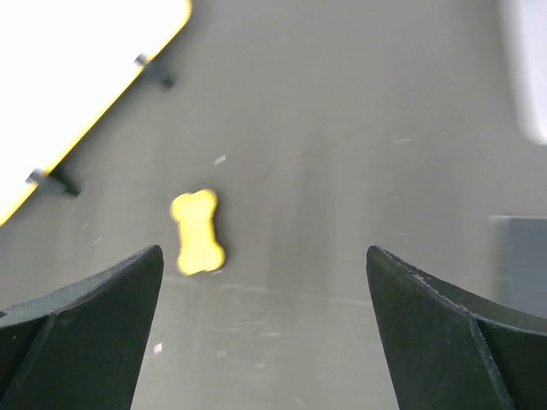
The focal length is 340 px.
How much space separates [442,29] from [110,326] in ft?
1.17

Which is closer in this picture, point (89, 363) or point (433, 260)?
point (89, 363)

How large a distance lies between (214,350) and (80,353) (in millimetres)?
240

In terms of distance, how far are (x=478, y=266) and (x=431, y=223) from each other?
0.167 ft

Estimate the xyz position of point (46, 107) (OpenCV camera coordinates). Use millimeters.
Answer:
(-222, -98, 323)

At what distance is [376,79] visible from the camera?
1.026 feet

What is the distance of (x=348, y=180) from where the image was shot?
30.4cm

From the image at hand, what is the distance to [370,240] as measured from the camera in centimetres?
29.3

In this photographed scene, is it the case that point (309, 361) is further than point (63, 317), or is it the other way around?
point (309, 361)

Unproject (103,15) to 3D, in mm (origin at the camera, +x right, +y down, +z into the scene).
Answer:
(-169, -191, 330)

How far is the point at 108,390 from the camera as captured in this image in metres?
0.10

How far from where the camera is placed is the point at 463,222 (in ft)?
0.93

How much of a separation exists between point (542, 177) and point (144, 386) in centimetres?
39.6

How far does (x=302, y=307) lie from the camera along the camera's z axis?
0.29 metres

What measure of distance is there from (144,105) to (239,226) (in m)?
0.17

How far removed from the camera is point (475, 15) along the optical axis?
0.30 meters

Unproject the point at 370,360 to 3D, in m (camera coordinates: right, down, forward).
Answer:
(0.082, 0.128, 0.279)

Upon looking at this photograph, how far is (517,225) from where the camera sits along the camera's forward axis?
0.27 m

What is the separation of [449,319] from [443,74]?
0.950 feet

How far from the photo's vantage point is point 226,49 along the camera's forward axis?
0.34m

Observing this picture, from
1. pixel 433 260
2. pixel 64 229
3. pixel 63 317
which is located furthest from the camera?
pixel 64 229

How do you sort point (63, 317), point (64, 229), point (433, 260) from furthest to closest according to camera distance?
point (64, 229), point (433, 260), point (63, 317)
